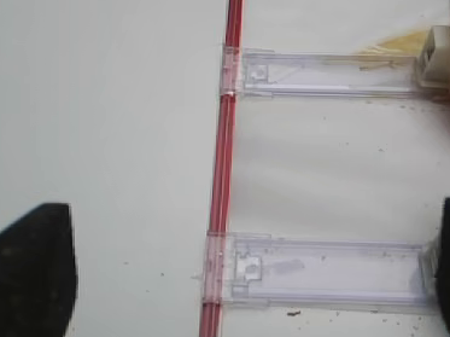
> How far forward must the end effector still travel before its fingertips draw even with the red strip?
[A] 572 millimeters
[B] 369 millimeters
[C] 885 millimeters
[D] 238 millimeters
[D]
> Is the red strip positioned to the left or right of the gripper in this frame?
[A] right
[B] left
[B]
